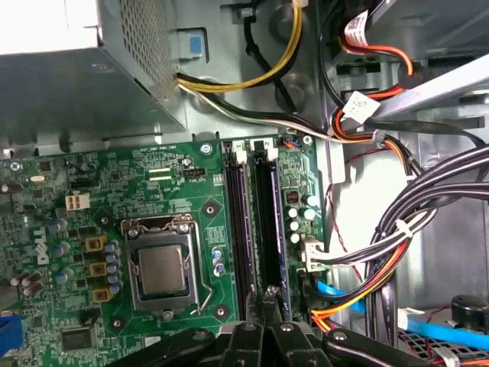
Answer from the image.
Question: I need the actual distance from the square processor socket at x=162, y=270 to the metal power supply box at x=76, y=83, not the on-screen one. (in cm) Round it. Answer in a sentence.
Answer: The 3D distance between the square processor socket at x=162, y=270 and the metal power supply box at x=76, y=83 comes to 15 cm.

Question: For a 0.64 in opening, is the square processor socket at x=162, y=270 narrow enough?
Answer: no

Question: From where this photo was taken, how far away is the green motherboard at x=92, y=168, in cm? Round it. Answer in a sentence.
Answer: Relative to the camera, the green motherboard at x=92, y=168 sits at a depth of 21 cm.

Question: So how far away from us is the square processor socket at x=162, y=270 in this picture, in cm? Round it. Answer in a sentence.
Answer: The z-distance from the camera to the square processor socket at x=162, y=270 is 21 cm.

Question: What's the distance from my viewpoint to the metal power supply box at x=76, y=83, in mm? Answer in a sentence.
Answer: Seen from the camera, the metal power supply box at x=76, y=83 lies at a depth of 97 mm.

